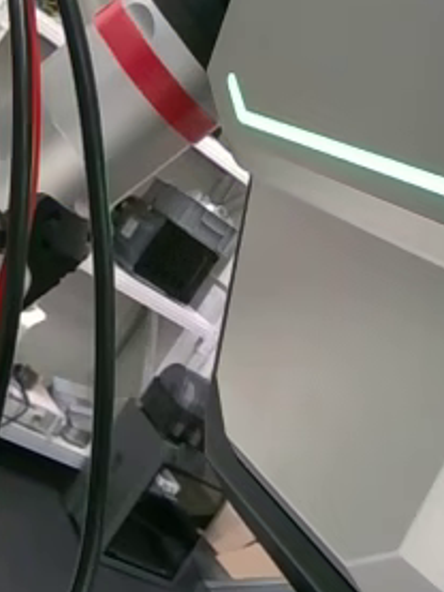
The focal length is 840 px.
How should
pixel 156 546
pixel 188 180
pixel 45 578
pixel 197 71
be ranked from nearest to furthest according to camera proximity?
pixel 197 71
pixel 45 578
pixel 156 546
pixel 188 180

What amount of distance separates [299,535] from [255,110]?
0.138 metres

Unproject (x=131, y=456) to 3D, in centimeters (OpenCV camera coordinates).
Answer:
(-32.1, 56.0, 308.1)

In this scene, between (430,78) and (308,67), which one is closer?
(430,78)

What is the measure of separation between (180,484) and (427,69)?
2.965 m

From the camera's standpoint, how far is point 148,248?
320.0 cm

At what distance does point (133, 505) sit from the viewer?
2.994 metres

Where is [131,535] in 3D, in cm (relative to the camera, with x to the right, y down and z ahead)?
(-32.0, 83.7, 309.8)

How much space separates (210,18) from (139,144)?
0.073 metres

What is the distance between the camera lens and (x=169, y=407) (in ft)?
10.061

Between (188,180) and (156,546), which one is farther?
(188,180)

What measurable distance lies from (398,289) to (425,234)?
0.025 meters

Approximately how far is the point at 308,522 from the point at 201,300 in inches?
126.12

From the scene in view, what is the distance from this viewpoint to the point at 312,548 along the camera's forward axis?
253mm

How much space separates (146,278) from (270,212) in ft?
9.748

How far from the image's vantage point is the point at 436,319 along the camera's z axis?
214mm

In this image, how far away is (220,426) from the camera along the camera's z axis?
1.013ft

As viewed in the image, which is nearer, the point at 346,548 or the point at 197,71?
the point at 346,548

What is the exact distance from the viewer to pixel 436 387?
211 millimetres

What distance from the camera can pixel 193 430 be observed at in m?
3.051

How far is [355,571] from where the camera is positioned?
22.8 centimetres

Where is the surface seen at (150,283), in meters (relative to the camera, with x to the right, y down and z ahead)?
(-0.275, -0.057, 3.263)

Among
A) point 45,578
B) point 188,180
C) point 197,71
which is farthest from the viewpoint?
point 188,180
